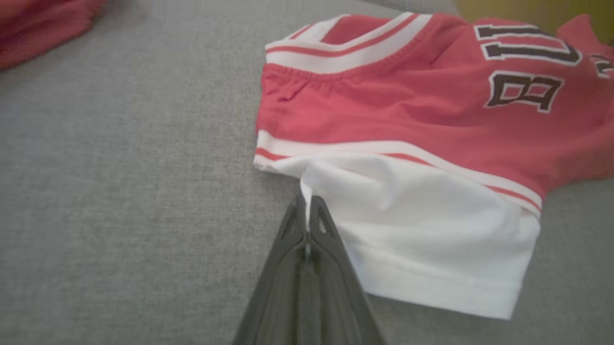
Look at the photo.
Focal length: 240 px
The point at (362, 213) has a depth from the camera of 102 mm.
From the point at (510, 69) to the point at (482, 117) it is 29 mm.
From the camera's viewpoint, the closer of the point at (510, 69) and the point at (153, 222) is the point at (153, 222).
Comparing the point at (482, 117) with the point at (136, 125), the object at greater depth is the point at (482, 117).
